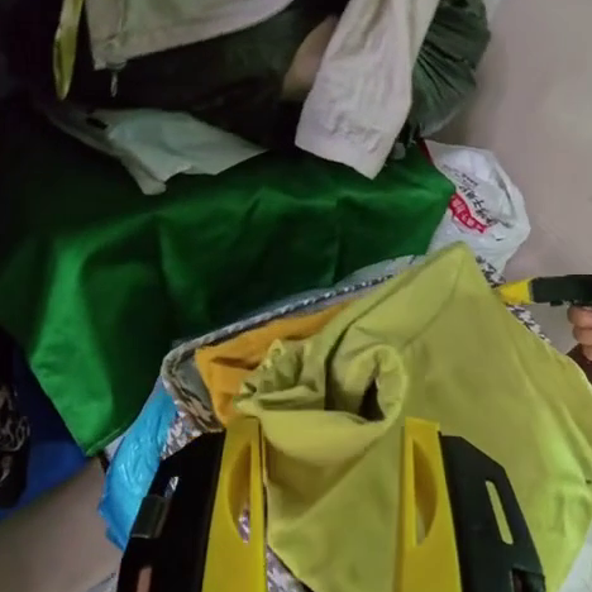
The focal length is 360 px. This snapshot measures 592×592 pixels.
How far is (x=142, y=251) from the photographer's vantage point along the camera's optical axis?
0.977ft

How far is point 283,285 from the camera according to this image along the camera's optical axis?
1.406 ft

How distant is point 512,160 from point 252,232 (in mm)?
1045

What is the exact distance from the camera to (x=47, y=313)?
0.264m

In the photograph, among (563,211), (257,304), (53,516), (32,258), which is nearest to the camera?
(32,258)

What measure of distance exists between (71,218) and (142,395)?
0.547 feet

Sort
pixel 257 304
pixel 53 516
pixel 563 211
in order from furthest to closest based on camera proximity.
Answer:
pixel 563 211
pixel 53 516
pixel 257 304

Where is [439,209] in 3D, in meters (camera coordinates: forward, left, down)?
(0.587, -0.233, -0.157)

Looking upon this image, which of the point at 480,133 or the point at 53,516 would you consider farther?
the point at 480,133

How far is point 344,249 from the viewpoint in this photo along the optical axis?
47.0 centimetres

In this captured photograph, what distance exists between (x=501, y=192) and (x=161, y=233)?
2.034 feet

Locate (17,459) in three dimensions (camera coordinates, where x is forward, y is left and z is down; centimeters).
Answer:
(33.6, 35.2, 16.3)

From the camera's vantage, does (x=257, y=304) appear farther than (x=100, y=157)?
Yes

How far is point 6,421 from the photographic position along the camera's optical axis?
0.320 m

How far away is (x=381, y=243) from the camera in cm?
51.9

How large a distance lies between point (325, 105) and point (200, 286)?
0.210 m

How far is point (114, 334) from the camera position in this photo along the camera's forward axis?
286 millimetres

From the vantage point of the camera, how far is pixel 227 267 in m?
0.361

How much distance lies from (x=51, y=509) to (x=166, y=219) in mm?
665

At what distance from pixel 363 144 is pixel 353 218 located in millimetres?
113

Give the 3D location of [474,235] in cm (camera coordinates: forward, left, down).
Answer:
(61.5, -31.4, -12.6)

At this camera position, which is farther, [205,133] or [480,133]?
[480,133]

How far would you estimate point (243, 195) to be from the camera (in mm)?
348
